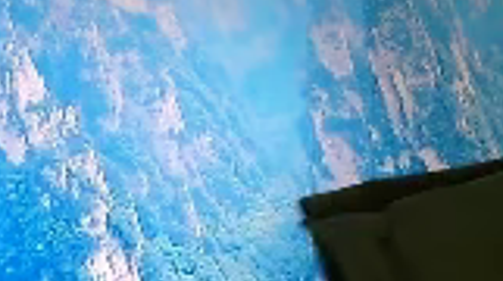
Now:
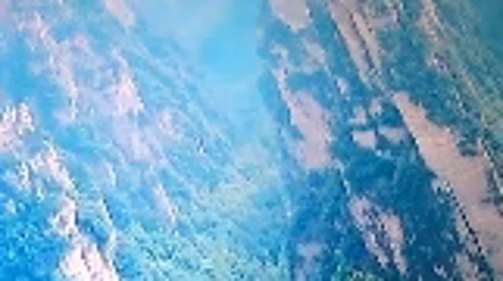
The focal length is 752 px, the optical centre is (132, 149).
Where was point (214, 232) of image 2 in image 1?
[237, 255]
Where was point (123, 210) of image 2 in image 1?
[153, 221]
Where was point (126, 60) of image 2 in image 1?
[173, 81]
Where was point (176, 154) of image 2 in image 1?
[210, 176]
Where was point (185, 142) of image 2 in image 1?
[221, 166]
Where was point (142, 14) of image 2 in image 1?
[194, 40]
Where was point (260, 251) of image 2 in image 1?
[280, 279]
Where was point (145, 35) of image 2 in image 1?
[194, 61]
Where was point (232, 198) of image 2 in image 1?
[259, 225]
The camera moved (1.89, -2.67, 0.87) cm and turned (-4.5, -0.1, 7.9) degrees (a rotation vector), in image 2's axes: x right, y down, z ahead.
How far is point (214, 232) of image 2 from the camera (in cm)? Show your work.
In image 1: (237, 255)
Lens distortion: small
Without the rotation = (237, 255) rotated by (4.5, 0.1, -7.9) degrees = (247, 180)
Shift in y = 180 - 232 = -52 px
Pixels from centre = 180 - 149 = 31 px
Depth = (focal length * move down - pixels from centre * move ahead) / shift = (752 * (-2.67) - 31 * 0.87) / (-52) = (-2007.84 - 26.97) / (-52) = -2034.81 / (-52) = 39.1 cm
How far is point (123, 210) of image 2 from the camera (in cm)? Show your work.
In image 1: (153, 221)
Lens distortion: small
Without the rotation = (153, 221) rotated by (4.5, 0.1, -7.9) degrees = (160, 158)
Shift in y = 158 - 210 = -52 px
Pixels from centre = 158 - 149 = 9 px
Depth = (focal length * move down - pixels from centre * move ahead) / shift = (752 * (-2.67) - 9 * 0.87) / (-52) = (-2007.84 - 7.83) / (-52) = -2015.67 / (-52) = 38.8 cm
